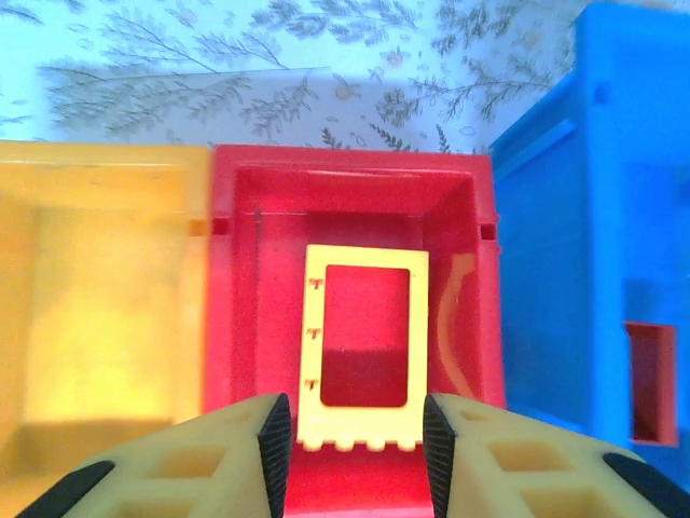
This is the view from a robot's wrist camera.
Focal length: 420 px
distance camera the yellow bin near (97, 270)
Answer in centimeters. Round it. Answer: around 23 cm
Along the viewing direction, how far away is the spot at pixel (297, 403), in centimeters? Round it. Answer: around 23 cm
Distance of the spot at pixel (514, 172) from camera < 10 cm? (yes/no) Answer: no
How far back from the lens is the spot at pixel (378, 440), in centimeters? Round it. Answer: around 21 cm
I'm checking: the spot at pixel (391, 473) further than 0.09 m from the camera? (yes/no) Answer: yes
